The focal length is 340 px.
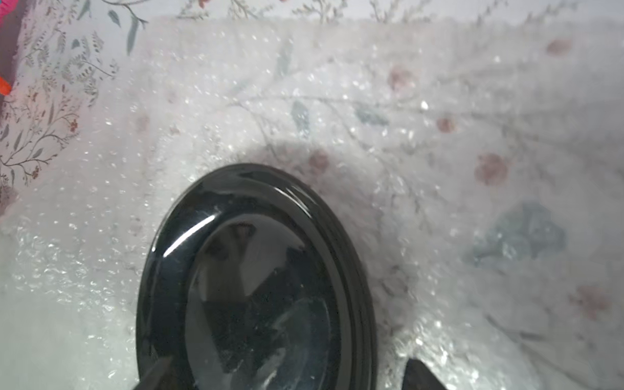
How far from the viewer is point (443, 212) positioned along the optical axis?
0.145 meters

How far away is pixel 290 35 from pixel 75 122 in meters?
0.273

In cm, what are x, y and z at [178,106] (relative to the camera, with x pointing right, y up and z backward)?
(-10.0, 6.3, -25.0)

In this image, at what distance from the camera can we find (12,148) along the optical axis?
0.432m

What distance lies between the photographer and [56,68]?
15.37 inches

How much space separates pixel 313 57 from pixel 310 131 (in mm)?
40

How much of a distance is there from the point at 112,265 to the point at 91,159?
0.106 meters

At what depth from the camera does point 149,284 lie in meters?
0.199

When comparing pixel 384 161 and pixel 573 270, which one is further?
pixel 384 161

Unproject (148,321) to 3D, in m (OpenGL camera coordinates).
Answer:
(-0.096, -0.068, -0.196)

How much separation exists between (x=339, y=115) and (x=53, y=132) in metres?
0.362

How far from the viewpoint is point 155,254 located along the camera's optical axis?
0.201 metres

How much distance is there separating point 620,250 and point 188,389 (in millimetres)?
197

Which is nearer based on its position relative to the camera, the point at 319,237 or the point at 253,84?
the point at 319,237

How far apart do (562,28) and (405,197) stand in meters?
0.081

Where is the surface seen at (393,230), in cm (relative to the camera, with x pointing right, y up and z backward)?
(3.5, -1.4, -15.4)

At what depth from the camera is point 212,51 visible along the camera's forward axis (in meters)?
0.238

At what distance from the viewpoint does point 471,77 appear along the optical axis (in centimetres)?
14.6

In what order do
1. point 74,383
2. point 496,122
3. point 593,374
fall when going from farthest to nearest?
point 74,383 > point 496,122 > point 593,374

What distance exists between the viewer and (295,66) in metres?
0.197

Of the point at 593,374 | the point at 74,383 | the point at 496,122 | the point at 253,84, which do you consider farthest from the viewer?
the point at 74,383

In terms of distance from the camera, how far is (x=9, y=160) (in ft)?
1.423

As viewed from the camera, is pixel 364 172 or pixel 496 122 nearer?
pixel 496 122
